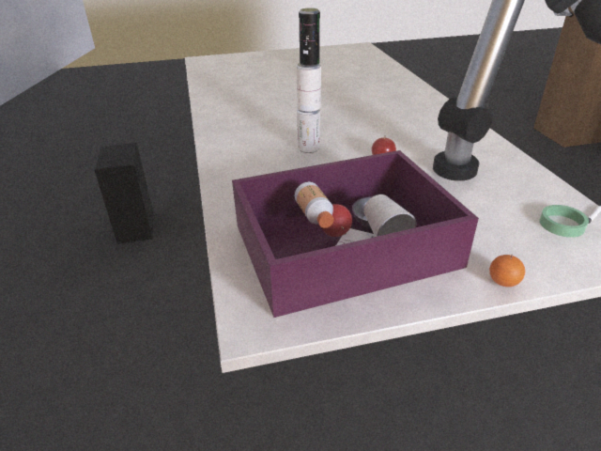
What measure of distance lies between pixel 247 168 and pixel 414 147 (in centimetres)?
49.3

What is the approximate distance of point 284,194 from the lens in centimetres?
104.3

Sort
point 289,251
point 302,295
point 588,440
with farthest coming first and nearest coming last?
point 588,440, point 289,251, point 302,295

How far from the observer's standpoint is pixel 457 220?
33.83 inches

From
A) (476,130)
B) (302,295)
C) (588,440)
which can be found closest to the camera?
(302,295)

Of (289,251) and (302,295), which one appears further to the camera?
(289,251)

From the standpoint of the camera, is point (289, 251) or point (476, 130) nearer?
point (289, 251)

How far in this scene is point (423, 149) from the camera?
1.362 metres

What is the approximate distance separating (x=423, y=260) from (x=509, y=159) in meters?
0.607

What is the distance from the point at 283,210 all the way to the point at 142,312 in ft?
3.651

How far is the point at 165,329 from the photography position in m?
1.838

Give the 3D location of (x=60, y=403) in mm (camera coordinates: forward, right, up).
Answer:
(1576, -808, -599)

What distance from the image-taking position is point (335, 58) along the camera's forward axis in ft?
6.978

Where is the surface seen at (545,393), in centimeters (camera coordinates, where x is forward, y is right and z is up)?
(157.4, 82.3, -56.4)

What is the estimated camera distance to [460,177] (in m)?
1.201

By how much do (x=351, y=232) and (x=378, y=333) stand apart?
25.0 centimetres

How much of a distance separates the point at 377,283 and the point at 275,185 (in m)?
0.317

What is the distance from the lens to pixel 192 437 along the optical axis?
57.82 inches

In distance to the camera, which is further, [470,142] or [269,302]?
[470,142]

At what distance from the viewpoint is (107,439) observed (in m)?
1.469

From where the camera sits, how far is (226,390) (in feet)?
5.268

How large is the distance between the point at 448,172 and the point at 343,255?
1.769 ft

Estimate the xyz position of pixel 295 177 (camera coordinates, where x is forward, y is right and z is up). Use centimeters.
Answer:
(102.8, -1.1, 10.6)
